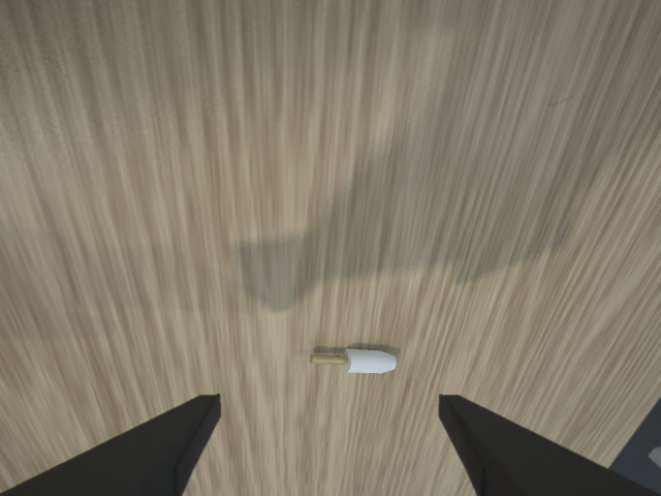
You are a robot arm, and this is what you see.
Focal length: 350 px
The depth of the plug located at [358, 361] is 6 in.
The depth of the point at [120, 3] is 4 in.
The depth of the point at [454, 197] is 6 in.
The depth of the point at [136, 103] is 4 in.
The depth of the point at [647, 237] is 7 in.
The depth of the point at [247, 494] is 8 in.
